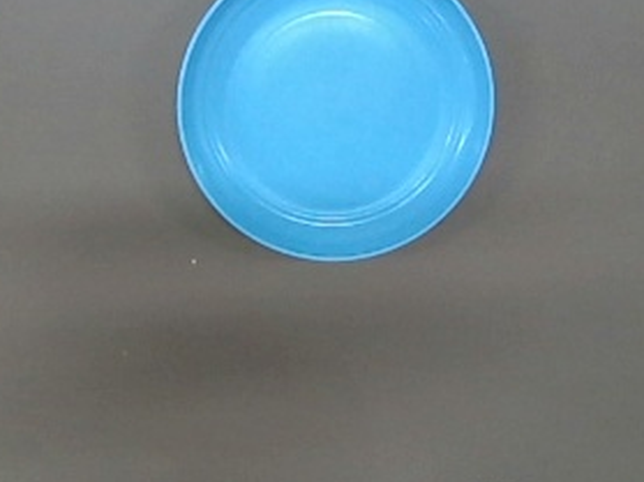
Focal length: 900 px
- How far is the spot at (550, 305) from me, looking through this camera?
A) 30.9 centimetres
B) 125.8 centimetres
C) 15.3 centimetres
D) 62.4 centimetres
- D)
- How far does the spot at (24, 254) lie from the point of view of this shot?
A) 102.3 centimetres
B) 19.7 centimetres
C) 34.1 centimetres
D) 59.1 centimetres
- D)
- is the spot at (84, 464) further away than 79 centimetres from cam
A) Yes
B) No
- B)
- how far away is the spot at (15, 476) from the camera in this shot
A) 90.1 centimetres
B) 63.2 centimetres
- B)
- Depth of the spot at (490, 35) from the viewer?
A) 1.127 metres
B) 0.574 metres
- B)
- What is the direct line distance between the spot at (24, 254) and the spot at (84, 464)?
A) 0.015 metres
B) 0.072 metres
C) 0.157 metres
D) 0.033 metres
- C)
